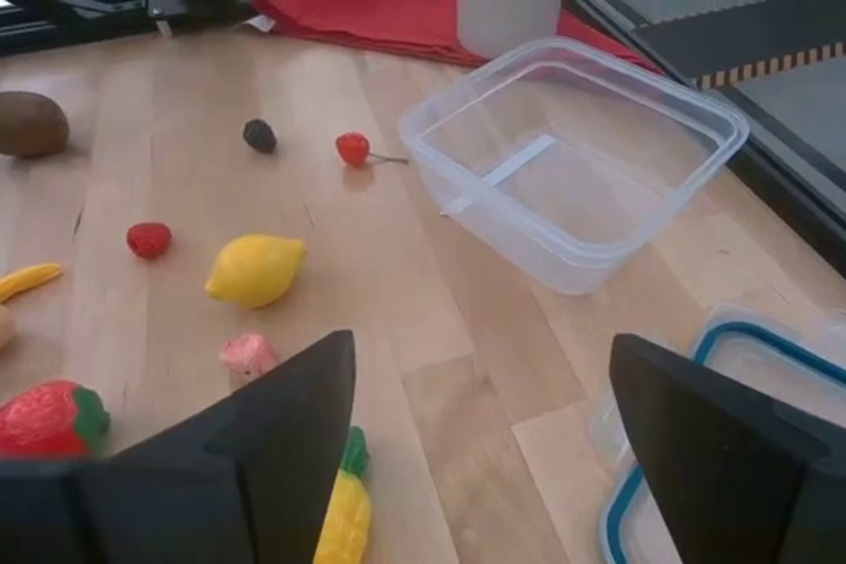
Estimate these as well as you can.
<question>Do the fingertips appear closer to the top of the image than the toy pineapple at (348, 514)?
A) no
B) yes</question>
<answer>B</answer>
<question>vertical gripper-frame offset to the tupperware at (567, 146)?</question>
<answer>Up by 11 millimeters.</answer>
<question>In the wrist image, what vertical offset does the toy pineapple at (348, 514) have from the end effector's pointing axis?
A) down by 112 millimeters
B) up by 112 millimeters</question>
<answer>A</answer>
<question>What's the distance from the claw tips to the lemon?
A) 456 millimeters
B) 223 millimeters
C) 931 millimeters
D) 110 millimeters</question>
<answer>B</answer>
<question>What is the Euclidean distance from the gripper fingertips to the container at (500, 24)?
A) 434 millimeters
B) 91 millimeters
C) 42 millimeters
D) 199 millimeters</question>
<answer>A</answer>
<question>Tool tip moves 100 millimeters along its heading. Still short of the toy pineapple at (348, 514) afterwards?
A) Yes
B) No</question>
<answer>B</answer>
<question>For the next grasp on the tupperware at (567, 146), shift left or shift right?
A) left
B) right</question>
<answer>B</answer>
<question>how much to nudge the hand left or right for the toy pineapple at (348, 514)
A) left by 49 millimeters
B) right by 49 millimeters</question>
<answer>A</answer>
